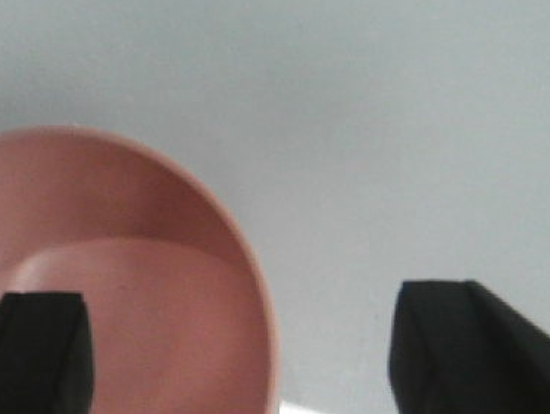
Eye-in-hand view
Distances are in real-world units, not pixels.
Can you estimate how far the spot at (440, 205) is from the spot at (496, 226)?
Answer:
2.2 cm.
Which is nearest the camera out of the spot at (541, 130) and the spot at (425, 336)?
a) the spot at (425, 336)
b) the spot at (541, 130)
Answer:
a
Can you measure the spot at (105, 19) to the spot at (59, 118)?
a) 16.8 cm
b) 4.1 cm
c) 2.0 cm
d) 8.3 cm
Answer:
b
